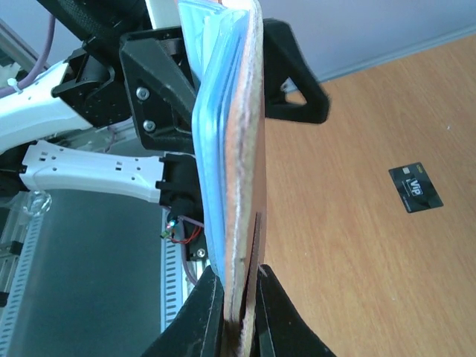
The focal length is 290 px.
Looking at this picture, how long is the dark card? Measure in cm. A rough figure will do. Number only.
8
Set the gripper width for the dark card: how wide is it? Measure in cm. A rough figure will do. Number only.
5
